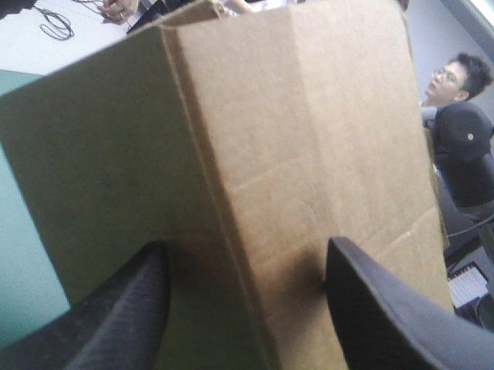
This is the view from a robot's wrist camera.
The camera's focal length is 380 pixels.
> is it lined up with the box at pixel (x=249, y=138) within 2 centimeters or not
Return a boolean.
false
